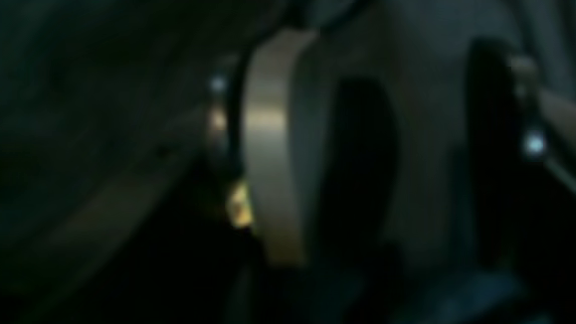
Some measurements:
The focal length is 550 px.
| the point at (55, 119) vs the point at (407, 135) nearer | the point at (407, 135) |
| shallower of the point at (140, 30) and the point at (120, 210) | the point at (120, 210) |
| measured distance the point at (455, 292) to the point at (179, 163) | 3.3 inches |
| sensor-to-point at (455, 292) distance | 5.4 inches |
